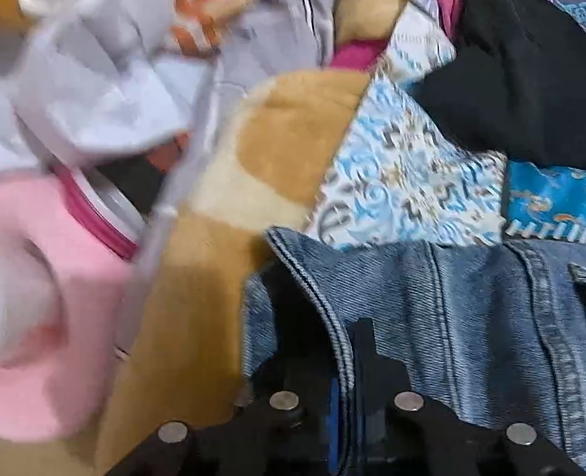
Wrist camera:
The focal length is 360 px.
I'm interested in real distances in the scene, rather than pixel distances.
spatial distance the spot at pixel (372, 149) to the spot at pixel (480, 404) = 4.5 inches
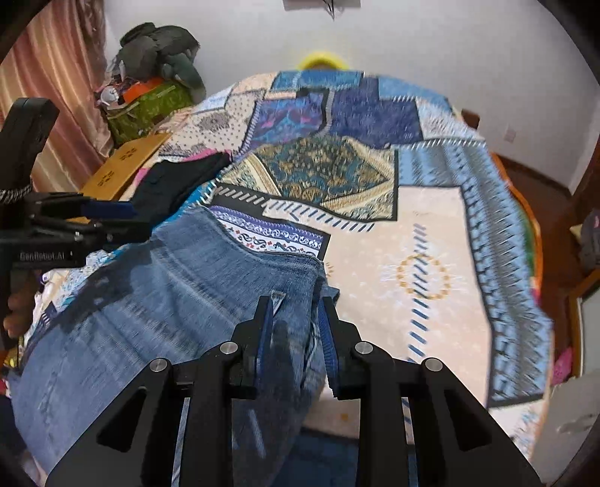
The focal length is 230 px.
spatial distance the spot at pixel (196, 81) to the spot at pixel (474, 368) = 74.0 inches
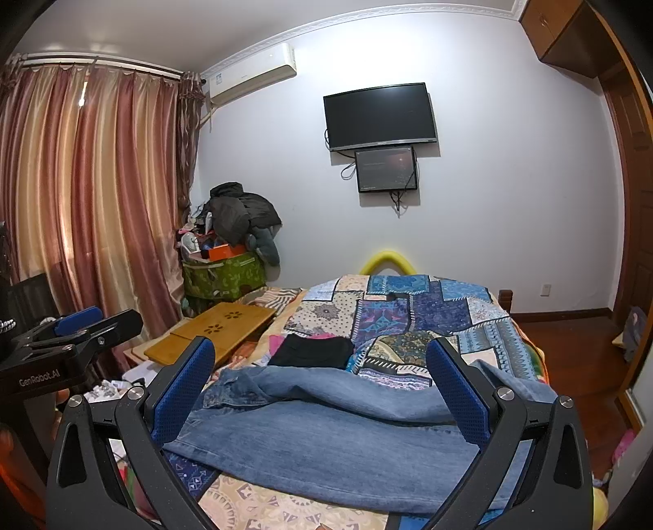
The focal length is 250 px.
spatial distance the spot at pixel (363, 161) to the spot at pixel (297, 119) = 25.5 inches
